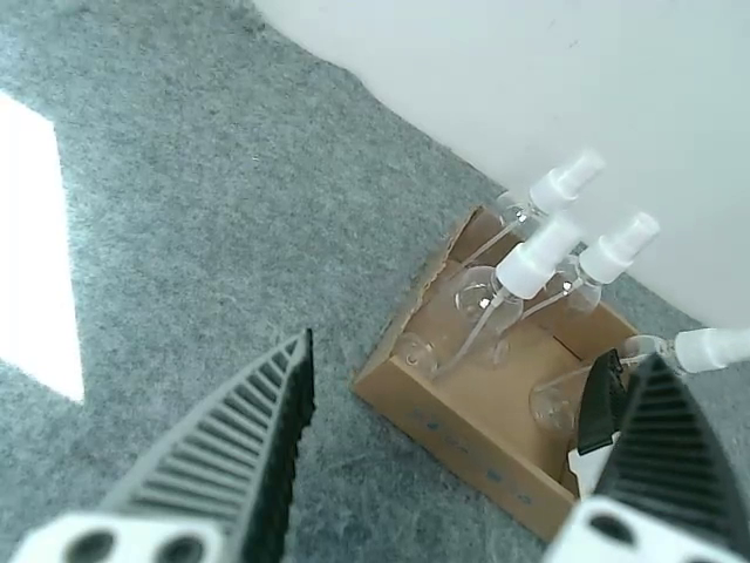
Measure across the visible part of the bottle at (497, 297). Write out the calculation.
True span ≈ 4.0 cm
Edges: (461, 272), (521, 314)
Span in the image = √((521 - 461)² + (314 - 272)²) = 73 px
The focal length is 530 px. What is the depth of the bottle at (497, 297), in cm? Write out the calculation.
Distance from the camera = focal length · true span / span in the image = 530 · 4.0 / 73 = 29.0 cm
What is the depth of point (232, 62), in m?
0.43
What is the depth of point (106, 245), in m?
0.31
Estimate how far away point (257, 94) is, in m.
0.42
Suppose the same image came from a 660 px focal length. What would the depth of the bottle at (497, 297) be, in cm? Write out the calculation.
Distance from the camera = focal length · true span / span in the image = 660 · 4.0 / 73 = 36.2 cm
